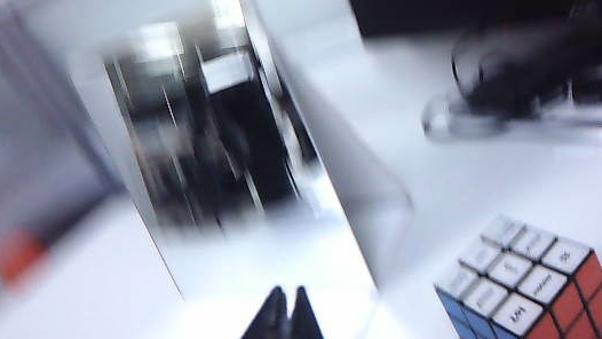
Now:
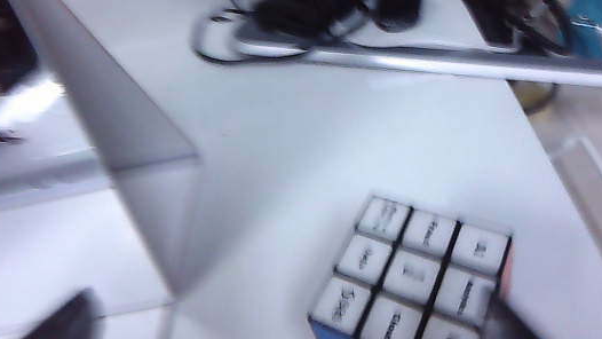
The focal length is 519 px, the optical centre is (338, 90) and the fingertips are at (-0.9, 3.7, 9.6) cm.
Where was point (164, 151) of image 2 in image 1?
[381, 193]
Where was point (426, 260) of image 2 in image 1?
[522, 260]
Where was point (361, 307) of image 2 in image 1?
[468, 284]
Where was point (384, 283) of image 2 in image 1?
[490, 272]
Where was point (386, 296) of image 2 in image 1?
[488, 280]
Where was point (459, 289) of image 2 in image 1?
[539, 279]
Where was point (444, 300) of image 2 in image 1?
[526, 285]
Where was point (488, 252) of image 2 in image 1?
[570, 258]
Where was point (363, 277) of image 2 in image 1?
[475, 267]
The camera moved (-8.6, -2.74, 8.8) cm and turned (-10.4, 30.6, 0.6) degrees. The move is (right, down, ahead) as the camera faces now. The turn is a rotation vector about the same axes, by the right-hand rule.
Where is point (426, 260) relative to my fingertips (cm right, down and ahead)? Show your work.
In image 1: (522, 260)
Lens distortion: small
With the camera's turn undone = (522, 260) rotated by (10.4, -30.6, -0.6) degrees = (235, 154)
Parallax in x = 235 − 426 = -191 px
Pixels from centre = 235 − 338 = -103 px
Depth = (focal length × move right − pixels from centre × move ahead) / parallax = (519 × (-8.6) − (-103) × 8.8) / (-191) = (-4463.4 − (-906.4)) / (-191) = -3557 / (-191) = 18.6 cm
Right of the camera = (x − centre x) × depth / focal length = (426 − 338) × 18.6 / 519 = 3.2 cm
Down from the camera = (y − centre y) × depth / focal length = (260 − 90) × 18.6 / 519 = 6.1 cm
Offset = (right, down, depth) − fingertips = (3.2, 6.1, 18.6) − (-0.9, 3.7, 9.6) = (4.1, 2.4, 9.0) cm
Between the fingers? no
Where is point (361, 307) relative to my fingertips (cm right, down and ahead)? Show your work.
In image 1: (468, 284)
Lens distortion: small
With the camera's turn undone = (468, 284) rotated by (10.4, -30.6, -0.6) degrees = (185, 182)
Parallax in x = 185 − 361 = -176 px
Pixels from centre = 185 − 338 = -153 px
Depth = (focal length × move right − pixels from centre × move ahead) / parallax = (519 × (-8.6) − (-153) × 8.8) / (-176) = (-4463.4 − (-1346.4)) / (-176) = -3117 / (-176) = 17.7 cm
Right of the camera = (x − centre x) × depth / focal length = (361 − 338) × 17.7 / 519 = 0.8 cm
Down from the camera = (y − centre y) × depth / focal length = (307 − 90) × 17.7 / 519 = 7.4 cm
Offset = (right, down, depth) − fingertips = (0.8, 7.4, 17.7) − (-0.9, 3.7, 9.6) = (1.7, 3.7, 8.1) cm
Between the fingers? no
